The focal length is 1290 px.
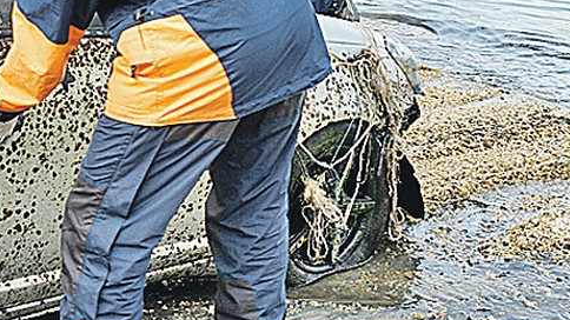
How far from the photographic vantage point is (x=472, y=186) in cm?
625

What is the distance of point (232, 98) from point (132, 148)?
29cm

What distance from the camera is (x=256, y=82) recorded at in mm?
3361

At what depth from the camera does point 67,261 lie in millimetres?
3465

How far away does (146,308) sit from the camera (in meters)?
4.63

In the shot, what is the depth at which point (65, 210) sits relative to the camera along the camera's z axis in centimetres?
356

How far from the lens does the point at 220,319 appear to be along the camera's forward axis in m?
3.96

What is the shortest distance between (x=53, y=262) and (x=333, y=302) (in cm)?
131

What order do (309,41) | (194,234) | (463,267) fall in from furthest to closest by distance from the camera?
(463,267) > (194,234) > (309,41)

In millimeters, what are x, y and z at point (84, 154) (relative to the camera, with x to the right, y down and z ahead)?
(-606, -15, 3860)

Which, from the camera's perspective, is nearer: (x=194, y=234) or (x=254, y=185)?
(x=254, y=185)

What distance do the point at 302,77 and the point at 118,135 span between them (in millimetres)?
546

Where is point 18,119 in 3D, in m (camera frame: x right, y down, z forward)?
(-0.75, -0.11, 3.57)

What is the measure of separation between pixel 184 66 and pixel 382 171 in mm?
1946

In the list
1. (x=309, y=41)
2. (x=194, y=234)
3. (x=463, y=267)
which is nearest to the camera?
(x=309, y=41)

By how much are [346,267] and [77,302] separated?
6.14ft

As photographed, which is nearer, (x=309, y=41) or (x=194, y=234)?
(x=309, y=41)

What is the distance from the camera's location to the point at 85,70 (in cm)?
382

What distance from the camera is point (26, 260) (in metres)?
3.86

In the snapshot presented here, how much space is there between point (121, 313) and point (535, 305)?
2.06m

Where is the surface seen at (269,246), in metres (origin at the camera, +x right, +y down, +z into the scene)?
(-0.05, 0.26, 3.86)

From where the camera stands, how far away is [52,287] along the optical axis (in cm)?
397
